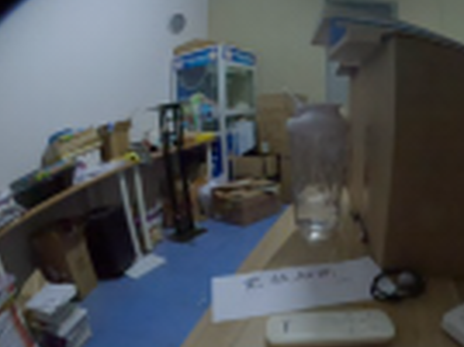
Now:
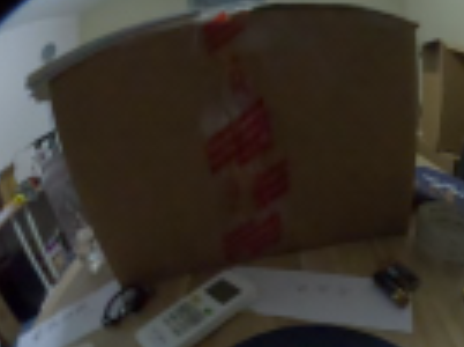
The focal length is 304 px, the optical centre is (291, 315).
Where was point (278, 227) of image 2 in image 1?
out of view
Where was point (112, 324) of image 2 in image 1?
[388, 300]
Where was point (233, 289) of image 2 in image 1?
out of view
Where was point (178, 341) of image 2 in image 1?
out of view
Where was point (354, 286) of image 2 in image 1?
out of view
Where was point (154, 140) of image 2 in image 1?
out of view
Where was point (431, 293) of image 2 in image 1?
out of view
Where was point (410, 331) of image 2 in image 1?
out of view
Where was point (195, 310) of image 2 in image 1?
out of view
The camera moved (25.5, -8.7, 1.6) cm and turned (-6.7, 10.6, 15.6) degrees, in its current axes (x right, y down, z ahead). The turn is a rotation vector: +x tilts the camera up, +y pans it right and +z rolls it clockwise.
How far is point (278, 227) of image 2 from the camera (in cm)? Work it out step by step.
Match in image 1: out of view, so can't triangulate
Depth by eye ≈ 35.9 cm
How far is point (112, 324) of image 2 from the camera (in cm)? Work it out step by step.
Match in image 1: (388, 300)
Lens distortion: too large to triangulate
Depth by eye ≈ 32.7 cm
